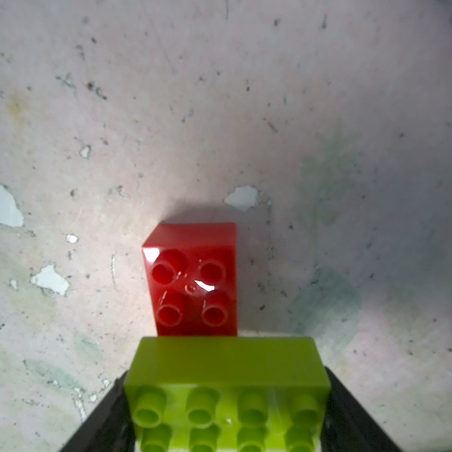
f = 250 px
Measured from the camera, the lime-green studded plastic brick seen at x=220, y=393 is 3 inches away.
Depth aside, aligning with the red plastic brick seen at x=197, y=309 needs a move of 0 inches to the left and 1 inch up.
